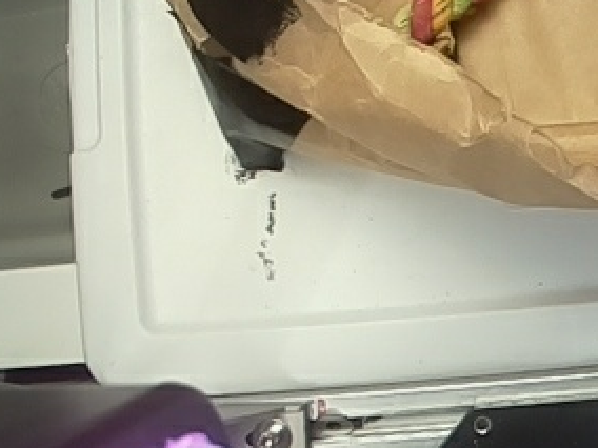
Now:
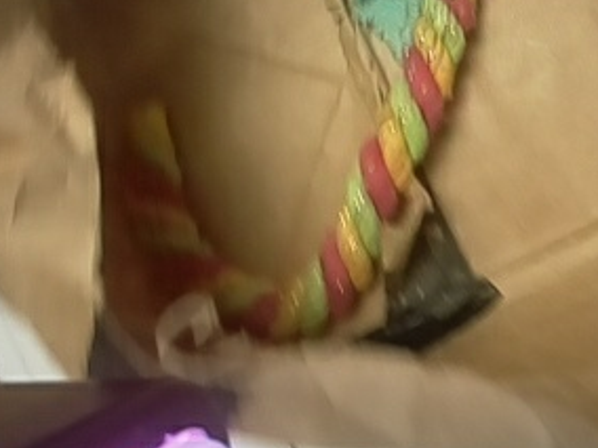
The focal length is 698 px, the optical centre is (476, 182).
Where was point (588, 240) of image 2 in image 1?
[561, 135]
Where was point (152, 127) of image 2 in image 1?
out of view
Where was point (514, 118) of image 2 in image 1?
[541, 23]
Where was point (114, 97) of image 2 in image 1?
out of view
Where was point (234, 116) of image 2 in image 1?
out of view
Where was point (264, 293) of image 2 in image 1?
hidden
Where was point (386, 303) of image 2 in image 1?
hidden
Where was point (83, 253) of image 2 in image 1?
out of view
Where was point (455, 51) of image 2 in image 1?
out of view
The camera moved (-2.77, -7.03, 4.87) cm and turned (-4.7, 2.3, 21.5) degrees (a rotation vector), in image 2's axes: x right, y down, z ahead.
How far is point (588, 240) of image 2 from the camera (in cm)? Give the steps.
Same point in image 1: (561, 135)
Lens distortion: small
Corrected for the turn = (561, 135) rotated by (4.7, -2.3, -21.5) degrees = (500, 56)
Parallax in y = 56 - 240 = -184 px
Pixels from centre = 56 - 182 = -126 px
Depth = (focal length * move down - pixels from centre * move ahead) / parallax = (698 * (-7.03) - (-126) * 4.87) / (-184) = (-4906.94 - (-613.62)) / (-184) = -4293.32 / (-184) = 23.3 cm
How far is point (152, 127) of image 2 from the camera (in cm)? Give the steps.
Same point in image 1: out of view, so can't triangulate
Depth ≈ 22.8 cm
